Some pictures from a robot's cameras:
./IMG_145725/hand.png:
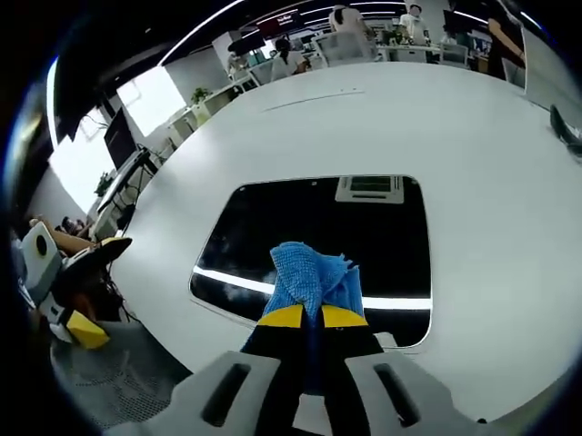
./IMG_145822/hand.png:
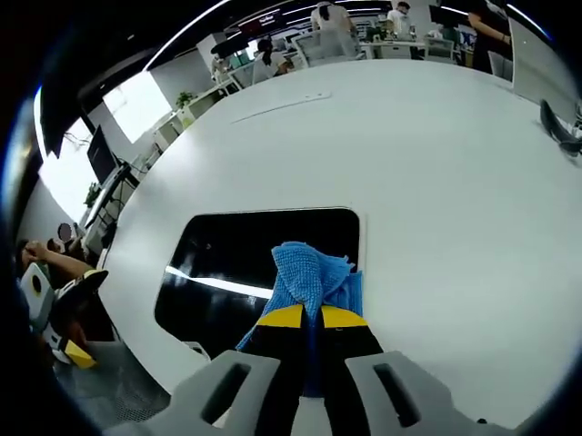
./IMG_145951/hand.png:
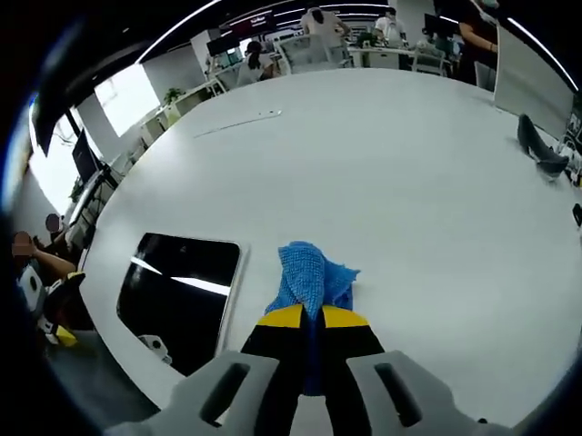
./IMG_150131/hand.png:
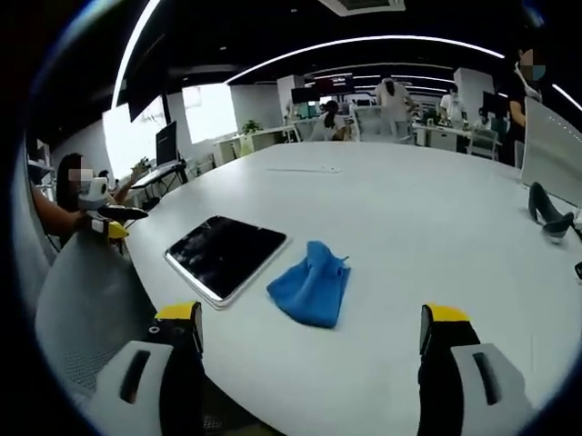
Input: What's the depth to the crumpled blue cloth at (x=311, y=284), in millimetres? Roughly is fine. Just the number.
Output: 208
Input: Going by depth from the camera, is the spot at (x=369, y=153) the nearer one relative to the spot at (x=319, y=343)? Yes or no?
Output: No
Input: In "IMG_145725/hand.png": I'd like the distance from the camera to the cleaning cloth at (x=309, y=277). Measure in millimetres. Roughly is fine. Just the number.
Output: 110
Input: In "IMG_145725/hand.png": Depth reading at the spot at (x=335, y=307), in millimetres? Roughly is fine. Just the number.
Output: 101
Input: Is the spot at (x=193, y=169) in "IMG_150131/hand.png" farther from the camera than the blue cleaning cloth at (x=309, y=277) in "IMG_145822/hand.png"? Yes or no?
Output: Yes
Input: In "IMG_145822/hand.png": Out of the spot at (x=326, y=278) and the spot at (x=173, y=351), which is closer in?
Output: spot at (x=326, y=278)
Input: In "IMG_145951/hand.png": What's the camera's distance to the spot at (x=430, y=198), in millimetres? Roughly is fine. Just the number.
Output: 180
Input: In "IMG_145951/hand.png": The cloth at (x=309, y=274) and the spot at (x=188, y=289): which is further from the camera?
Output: spot at (x=188, y=289)
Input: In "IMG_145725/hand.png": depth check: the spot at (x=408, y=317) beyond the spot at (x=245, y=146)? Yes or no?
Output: No
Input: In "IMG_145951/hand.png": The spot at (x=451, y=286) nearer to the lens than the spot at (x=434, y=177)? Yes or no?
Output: Yes
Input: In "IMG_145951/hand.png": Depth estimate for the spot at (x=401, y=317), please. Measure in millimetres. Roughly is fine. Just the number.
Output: 122
